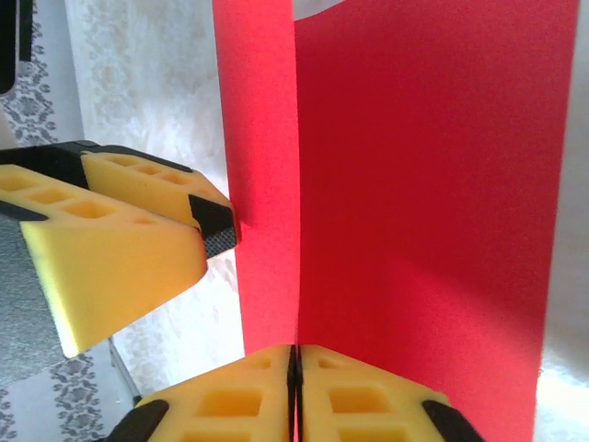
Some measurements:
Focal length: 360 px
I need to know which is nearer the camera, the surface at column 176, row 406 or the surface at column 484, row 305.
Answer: I'd say the surface at column 176, row 406.
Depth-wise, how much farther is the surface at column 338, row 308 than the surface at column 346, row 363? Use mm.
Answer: My estimate is 71 mm.
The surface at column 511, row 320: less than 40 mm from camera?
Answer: no
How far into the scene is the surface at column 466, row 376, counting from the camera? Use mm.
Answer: 107 mm from the camera.
